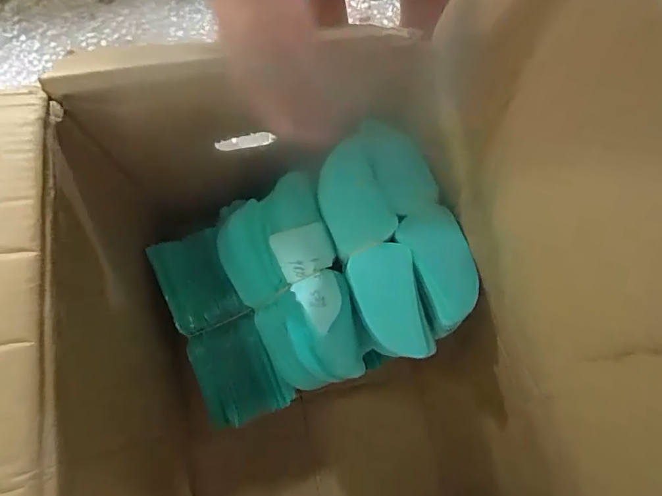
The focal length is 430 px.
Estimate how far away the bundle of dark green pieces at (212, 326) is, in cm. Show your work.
Edge pixels: (184, 238), (258, 416)
Physical span ≈ 22.2 cm
Span in pixels = √((258 - 184)² + (416 - 238)²) = 193 px
Distance from the camera = focal length × physical span / span in pixels = 430 × 22.2 / 193 = 49.5 cm
